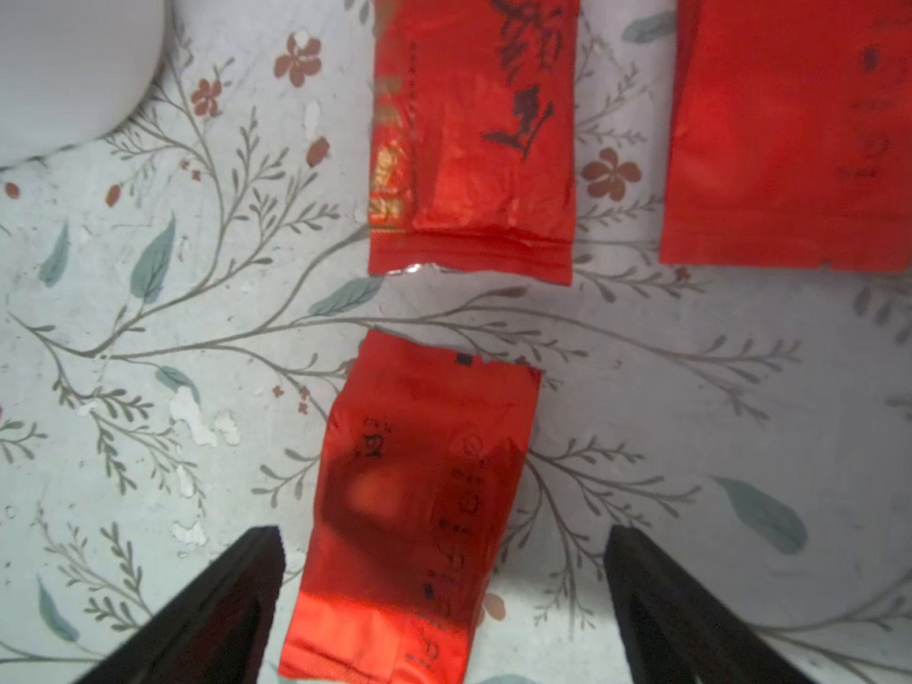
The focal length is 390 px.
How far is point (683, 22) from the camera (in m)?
0.099
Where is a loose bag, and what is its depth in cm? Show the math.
Pixel: (420, 502)
Edge pixels: (315, 500), (502, 539)
Size in the image = sqrt((502 - 315)^2 + (539 - 500)^2) = 191 px
Physical size ≈ 5.4 cm
Depth = focal length * physical size / size in the image = 390 * 5.4 / 191 = 11.0 cm
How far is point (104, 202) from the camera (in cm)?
14.4
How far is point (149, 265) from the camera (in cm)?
14.1
